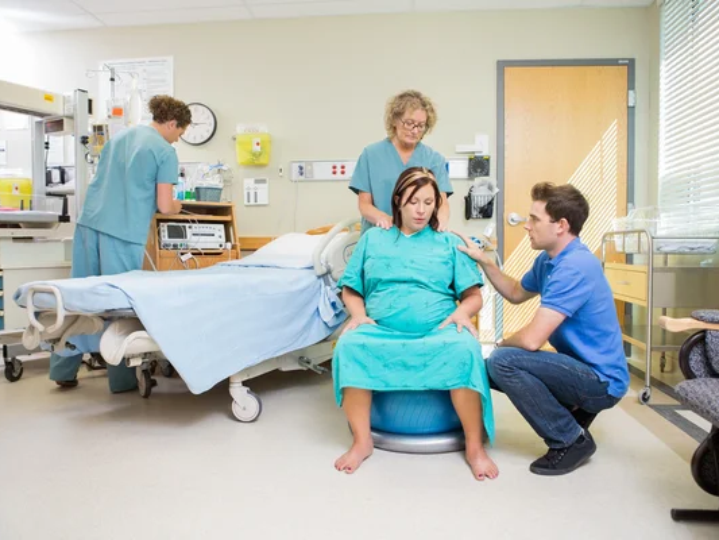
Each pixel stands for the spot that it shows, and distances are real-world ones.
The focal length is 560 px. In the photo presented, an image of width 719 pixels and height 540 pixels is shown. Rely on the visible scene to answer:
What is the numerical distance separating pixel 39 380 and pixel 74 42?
2.67 metres

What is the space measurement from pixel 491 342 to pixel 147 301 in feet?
8.58

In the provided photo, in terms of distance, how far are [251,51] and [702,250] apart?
3.24 metres

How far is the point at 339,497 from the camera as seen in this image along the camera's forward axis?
165cm

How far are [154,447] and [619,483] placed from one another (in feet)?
5.31

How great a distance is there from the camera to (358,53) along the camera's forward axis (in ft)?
13.3

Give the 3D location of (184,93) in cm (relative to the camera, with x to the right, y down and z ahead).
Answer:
(-132, -133, 422)

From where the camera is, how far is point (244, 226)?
421 cm

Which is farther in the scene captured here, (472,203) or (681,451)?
(472,203)

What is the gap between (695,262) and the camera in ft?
10.3

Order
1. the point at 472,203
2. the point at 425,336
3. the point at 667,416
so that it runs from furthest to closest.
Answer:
the point at 472,203 > the point at 667,416 > the point at 425,336

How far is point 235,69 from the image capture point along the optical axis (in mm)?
4164

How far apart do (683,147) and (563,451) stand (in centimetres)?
248

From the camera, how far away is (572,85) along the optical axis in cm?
389

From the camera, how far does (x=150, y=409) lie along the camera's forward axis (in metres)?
2.57

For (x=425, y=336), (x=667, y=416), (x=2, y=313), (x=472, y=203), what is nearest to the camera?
(x=425, y=336)

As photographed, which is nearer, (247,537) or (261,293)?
(247,537)

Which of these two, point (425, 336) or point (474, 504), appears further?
point (425, 336)

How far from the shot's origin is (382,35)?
13.2ft

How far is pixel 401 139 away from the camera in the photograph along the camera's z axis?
2.49 m

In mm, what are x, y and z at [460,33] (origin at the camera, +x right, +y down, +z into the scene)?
(723, -1690, 3966)

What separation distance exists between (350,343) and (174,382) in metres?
1.62

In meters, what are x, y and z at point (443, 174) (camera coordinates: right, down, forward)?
(0.39, -0.44, 2.58)
